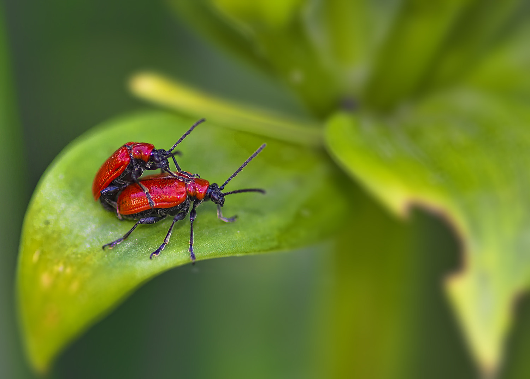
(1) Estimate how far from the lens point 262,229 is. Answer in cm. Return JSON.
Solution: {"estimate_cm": 5.7}
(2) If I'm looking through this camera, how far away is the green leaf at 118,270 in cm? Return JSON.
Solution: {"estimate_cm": 5.3}
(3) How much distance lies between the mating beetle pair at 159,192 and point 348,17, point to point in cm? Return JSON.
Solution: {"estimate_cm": 2.0}
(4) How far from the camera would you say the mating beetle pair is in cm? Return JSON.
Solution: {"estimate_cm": 6.2}
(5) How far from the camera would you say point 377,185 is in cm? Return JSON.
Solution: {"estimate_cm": 5.6}
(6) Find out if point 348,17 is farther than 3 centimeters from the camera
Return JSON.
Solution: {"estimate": true}
